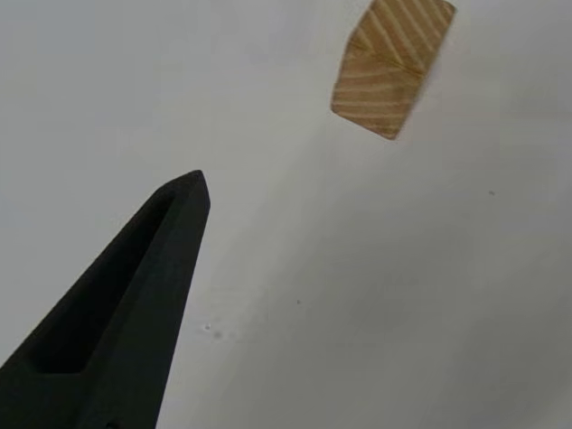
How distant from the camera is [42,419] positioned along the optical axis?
0.244ft

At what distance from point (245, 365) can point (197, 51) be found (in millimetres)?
119

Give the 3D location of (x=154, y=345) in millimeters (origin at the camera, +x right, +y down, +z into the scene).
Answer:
(-20, 21, 98)

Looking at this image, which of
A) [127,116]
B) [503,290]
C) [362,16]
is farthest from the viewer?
[127,116]

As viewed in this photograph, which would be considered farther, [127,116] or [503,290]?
[127,116]

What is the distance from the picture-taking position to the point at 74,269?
0.244 metres

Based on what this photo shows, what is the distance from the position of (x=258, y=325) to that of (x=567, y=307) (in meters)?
0.116

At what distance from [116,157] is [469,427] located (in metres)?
0.168

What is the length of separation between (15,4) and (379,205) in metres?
0.147

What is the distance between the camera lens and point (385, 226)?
0.683ft

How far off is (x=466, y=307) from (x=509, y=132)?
0.066 m

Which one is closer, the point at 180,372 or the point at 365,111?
the point at 365,111

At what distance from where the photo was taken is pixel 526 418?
0.691ft

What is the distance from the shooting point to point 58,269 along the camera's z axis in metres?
0.246

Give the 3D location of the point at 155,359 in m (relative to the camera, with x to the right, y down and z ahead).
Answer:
(-0.020, 0.023, 0.099)

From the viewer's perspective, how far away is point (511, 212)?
19.6cm

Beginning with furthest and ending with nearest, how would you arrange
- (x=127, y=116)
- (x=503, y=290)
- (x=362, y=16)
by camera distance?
(x=127, y=116)
(x=503, y=290)
(x=362, y=16)

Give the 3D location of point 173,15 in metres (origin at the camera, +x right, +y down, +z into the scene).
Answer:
(-0.038, -0.069, 0.211)

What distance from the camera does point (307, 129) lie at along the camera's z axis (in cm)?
20.8

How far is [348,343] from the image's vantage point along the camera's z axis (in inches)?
8.75

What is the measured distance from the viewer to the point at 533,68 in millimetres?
183

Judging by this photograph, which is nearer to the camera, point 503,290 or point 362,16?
point 362,16

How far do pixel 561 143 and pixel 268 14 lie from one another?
0.109 meters
